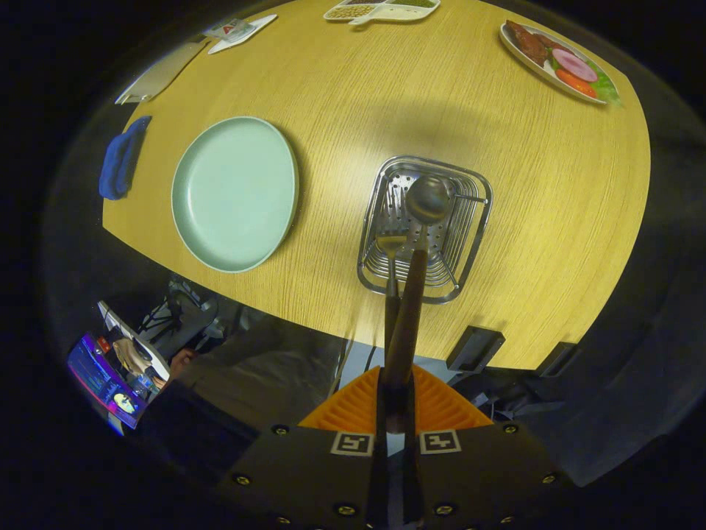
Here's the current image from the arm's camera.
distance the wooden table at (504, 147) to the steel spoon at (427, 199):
115 mm
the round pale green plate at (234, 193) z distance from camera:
270 mm
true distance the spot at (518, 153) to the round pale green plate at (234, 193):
337 mm
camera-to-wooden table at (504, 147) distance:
192 mm
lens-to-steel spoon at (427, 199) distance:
223 mm
